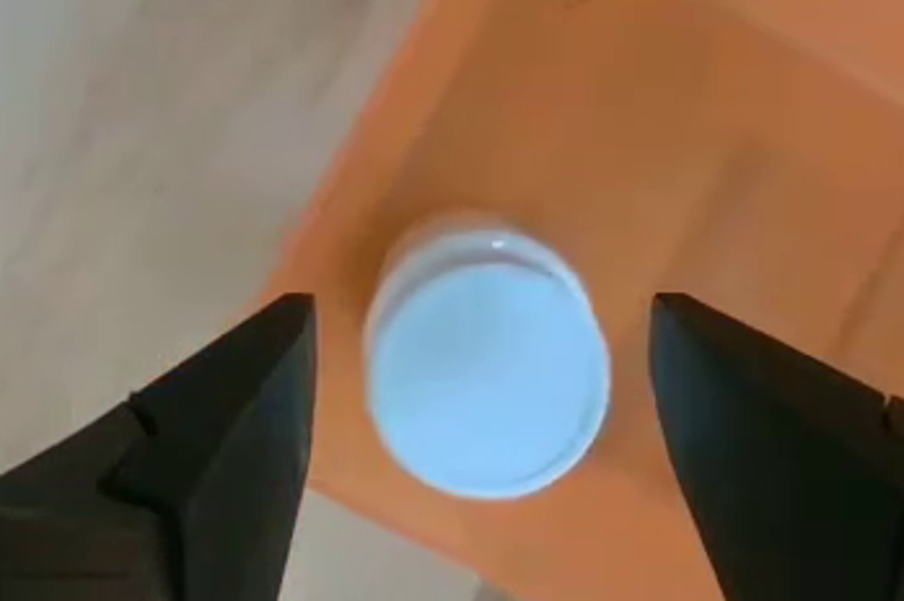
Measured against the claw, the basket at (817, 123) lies right.
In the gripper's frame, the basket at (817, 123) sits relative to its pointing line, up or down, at 0.4 cm up.
